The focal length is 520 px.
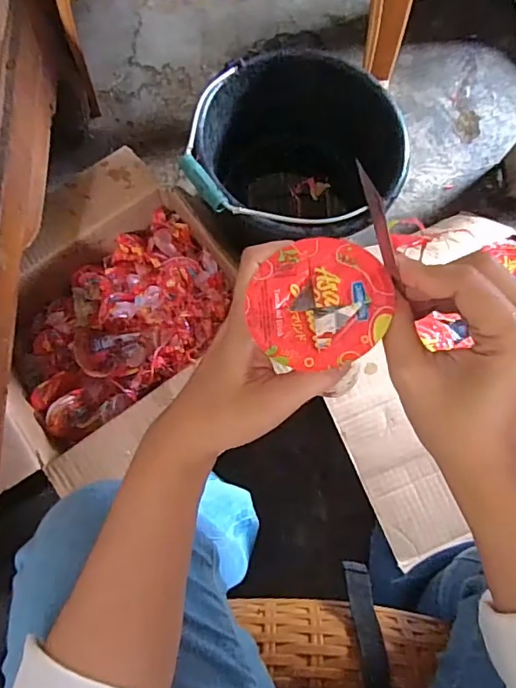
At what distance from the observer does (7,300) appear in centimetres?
58.6

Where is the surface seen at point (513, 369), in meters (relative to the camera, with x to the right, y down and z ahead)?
(0.110, 0.011, 0.222)

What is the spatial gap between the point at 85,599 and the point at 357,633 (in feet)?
0.84

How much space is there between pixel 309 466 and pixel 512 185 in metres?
0.57

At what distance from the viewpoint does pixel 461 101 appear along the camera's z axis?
94.0 centimetres

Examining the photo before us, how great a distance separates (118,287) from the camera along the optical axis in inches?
29.97

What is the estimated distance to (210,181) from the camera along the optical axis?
0.59 m

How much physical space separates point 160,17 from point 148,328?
66.4 cm

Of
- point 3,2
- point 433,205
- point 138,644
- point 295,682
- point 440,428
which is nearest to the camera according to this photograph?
point 440,428

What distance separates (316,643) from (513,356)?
318mm

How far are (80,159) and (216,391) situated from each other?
0.71 metres

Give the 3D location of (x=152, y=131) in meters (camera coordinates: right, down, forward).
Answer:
(-0.187, -0.377, 0.916)

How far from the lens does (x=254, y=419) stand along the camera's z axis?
0.28 m

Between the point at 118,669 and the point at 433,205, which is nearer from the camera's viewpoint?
the point at 118,669

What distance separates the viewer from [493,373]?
8.79 inches

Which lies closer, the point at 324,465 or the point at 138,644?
the point at 138,644

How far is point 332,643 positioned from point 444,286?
333 mm

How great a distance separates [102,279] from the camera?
76.4cm

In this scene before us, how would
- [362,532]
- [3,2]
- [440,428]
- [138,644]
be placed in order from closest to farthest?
[440,428], [138,644], [3,2], [362,532]

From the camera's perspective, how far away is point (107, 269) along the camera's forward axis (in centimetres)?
76.3

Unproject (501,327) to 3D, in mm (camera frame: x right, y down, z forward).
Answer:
(103, -7, 217)

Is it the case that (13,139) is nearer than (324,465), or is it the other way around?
(13,139)

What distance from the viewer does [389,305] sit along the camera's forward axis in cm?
25.1
